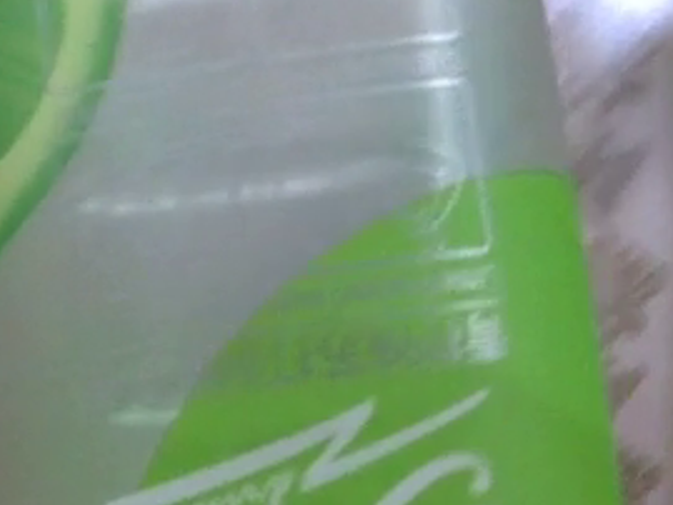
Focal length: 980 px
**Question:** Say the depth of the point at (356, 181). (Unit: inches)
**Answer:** The camera is 3.2 in from the point at (356, 181).

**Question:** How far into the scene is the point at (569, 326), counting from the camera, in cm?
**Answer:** It's about 8.3 cm away.

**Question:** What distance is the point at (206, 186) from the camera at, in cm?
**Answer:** Close to 8.1 cm.

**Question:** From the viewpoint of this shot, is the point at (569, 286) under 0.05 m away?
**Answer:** no

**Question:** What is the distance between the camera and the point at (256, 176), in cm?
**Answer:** Looks like 8.1 cm.

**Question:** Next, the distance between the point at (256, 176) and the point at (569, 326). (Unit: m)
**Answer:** About 0.029 m, straight-line.

